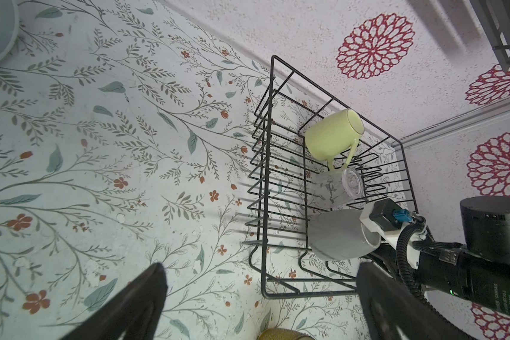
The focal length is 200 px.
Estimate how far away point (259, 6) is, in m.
0.41
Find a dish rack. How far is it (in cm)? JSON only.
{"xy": [284, 164], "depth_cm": 41.9}
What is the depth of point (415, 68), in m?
0.52
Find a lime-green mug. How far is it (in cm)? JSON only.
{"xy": [333, 135], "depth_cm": 39.9}
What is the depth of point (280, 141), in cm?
43.3
